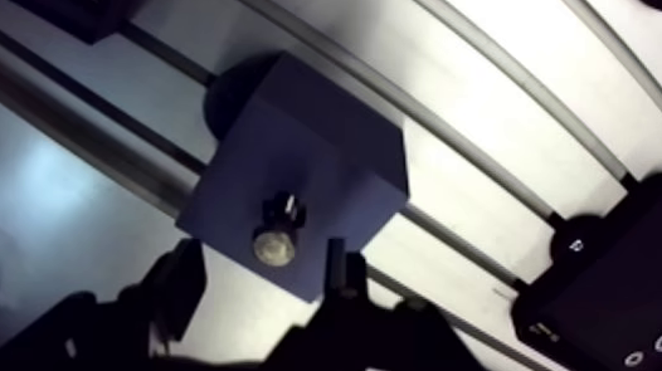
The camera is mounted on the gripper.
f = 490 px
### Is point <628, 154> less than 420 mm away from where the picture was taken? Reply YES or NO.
YES.

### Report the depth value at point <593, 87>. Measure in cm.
The camera is 22.8 cm from point <593, 87>.

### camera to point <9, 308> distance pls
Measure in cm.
It's roughly 34.3 cm from the lens.

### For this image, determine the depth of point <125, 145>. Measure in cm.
About 27.2 cm from the camera.

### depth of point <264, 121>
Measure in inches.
Somewhere near 7.1 in.

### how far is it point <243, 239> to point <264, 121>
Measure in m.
Approximately 0.057 m.

